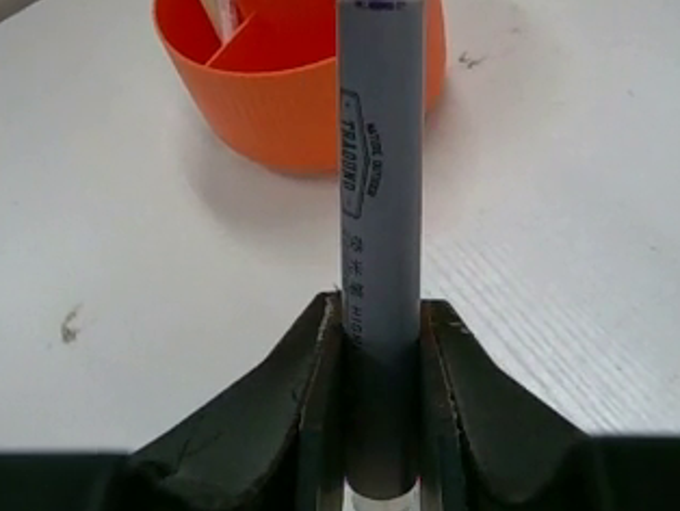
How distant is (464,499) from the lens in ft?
0.20

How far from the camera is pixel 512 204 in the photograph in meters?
0.44

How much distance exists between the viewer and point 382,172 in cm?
10.8

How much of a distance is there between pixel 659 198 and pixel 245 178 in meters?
0.23

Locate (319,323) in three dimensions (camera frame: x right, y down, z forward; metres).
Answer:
(-0.003, 0.010, 0.127)

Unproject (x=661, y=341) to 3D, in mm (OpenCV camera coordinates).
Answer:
(145, 38, 381)

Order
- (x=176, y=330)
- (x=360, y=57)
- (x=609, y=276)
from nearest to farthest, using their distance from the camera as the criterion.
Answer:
1. (x=360, y=57)
2. (x=609, y=276)
3. (x=176, y=330)

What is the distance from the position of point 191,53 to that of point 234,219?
9.3 cm

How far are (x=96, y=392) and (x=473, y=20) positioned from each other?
1.006 ft

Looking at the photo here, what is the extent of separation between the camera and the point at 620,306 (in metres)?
0.40

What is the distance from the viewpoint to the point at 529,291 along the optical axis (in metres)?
0.41

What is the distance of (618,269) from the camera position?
0.41 meters

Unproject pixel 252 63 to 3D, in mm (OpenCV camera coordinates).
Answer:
(-44, -97, 430)

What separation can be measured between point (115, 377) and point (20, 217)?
0.447 ft

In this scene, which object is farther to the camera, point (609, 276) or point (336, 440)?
point (609, 276)

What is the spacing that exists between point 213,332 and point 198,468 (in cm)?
36.4

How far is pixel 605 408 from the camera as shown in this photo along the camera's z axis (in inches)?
14.60

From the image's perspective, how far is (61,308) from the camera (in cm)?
46.8

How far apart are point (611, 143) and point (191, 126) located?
0.25 m

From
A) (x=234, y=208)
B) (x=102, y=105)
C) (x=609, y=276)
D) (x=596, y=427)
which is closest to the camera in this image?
(x=596, y=427)

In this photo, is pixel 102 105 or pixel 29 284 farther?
pixel 102 105

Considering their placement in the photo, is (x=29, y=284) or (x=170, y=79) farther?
(x=170, y=79)

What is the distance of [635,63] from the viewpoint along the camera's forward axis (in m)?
0.47
